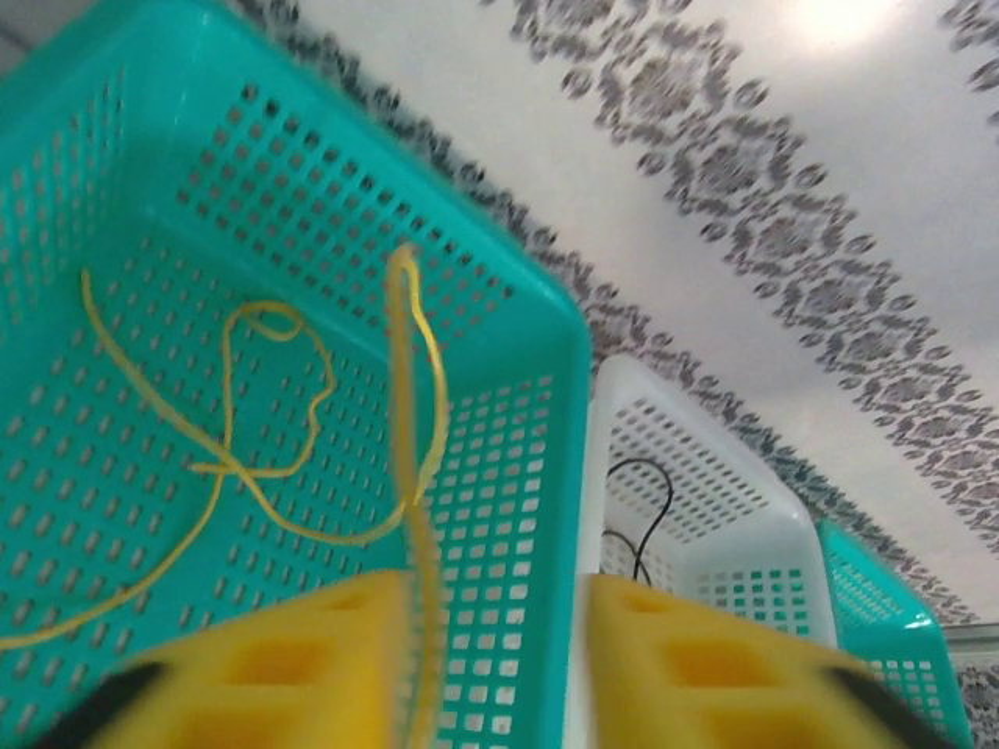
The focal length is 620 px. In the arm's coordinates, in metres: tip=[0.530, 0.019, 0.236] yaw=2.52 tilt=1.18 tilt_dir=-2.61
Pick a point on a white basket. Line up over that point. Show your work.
White basket: at (734, 546)
Going straight down, the gripper lands at: (91, 686)
Error right in the picture ~ 0.406 m
Error up in the picture ~ 0.124 m
Picture right, in the arm's axes = (cos(yaw), sin(yaw)) = (cos(2.52), sin(2.52)) = (-0.813, 0.582)
Picture up, in the arm's axes = (-sin(yaw), cos(yaw)) = (-0.582, -0.813)
Move = error right * picture right + error up * picture up = 0.406 * (-0.813, 0.582) + 0.124 * (-0.582, -0.813) = (-0.402, 0.135) m
New position = tip + move = (0.530, 0.019) + (-0.402, 0.135) = (0.128, 0.154) m
Distance to move = sqrt((-0.402)**2 + 0.135**2) = 0.424 m
Lined up to begin with (within 0.02 m)? 0.424 >= 0.02, so no
